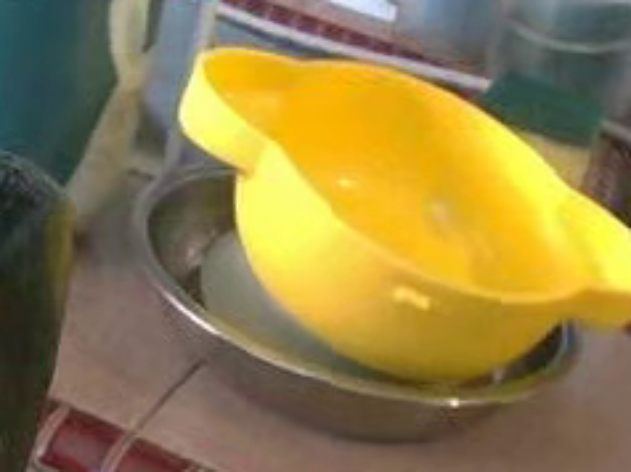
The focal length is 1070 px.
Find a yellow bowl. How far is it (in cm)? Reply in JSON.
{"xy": [446, 293], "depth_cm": 26.7}
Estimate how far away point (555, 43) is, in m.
0.654
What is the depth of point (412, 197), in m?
0.359
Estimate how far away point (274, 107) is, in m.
0.331
